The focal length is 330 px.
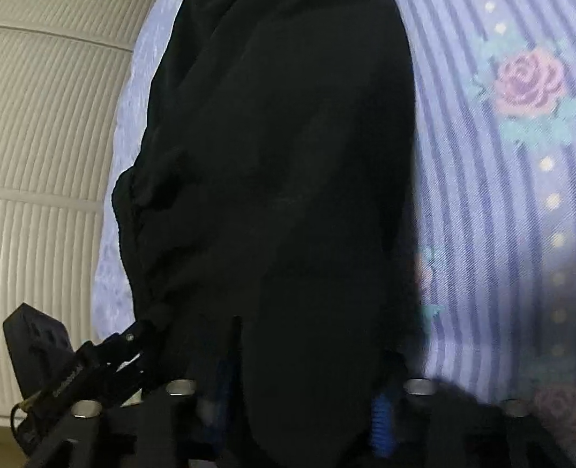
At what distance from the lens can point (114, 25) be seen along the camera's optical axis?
1342 mm

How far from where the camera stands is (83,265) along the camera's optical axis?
3.685 ft

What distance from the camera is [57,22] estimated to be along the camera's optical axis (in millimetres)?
1132

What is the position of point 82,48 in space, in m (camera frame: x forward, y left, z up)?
(1.227, 1.035, 0.927)

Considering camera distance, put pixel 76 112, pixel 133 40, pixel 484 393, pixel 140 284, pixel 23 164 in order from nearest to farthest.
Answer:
pixel 484 393 → pixel 140 284 → pixel 23 164 → pixel 76 112 → pixel 133 40

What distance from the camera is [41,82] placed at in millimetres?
1091

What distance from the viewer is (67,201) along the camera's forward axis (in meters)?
1.128

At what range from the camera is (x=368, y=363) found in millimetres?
84

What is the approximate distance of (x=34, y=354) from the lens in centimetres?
17.2

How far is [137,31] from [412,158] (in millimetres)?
1924

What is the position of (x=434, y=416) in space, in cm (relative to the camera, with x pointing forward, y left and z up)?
(6.4, -3.4, -4.3)

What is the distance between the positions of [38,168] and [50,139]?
144 millimetres

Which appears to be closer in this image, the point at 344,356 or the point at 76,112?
the point at 344,356

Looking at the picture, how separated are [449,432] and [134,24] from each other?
2.025 m

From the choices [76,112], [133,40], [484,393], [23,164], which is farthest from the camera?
[133,40]

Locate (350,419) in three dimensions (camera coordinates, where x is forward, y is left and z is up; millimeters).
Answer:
(80, -17, -51)

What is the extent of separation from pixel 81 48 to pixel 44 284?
3.760 ft

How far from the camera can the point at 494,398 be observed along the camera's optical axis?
0.238ft

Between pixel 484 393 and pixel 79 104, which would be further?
pixel 79 104

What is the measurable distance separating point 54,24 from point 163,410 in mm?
1936

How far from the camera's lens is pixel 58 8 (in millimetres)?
1129

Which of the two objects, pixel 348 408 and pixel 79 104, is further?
pixel 79 104

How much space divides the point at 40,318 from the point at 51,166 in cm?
122.9
